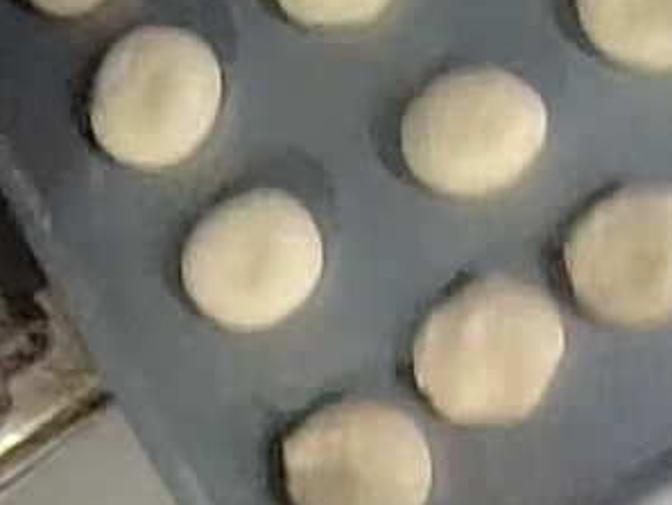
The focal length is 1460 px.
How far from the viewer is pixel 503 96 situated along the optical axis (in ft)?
1.698

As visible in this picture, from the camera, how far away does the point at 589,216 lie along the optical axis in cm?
50.8

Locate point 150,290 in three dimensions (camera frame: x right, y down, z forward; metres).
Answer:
(-0.071, 0.015, 0.558)

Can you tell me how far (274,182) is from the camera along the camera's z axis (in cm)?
55.1

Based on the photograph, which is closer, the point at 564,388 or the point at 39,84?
the point at 564,388

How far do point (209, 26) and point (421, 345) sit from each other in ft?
0.506

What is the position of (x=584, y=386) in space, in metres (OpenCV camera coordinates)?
(0.089, 0.048, 0.517)

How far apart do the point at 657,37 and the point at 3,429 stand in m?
0.393

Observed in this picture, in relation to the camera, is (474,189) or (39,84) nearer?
(474,189)

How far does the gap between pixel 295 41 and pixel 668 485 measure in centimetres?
21.8

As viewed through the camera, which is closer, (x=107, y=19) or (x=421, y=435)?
(x=421, y=435)

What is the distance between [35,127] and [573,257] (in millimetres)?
218

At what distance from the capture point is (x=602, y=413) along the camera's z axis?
0.515 meters

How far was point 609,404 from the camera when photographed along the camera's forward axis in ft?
1.690

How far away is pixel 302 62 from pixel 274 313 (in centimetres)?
9.9

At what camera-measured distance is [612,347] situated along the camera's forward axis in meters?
0.516

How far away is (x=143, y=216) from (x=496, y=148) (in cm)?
13.8

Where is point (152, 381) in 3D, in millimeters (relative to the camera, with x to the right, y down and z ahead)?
(-70, 49, 556)

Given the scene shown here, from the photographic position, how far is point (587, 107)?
20.77 inches

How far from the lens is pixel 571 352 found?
1.703ft

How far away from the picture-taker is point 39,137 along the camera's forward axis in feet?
1.889
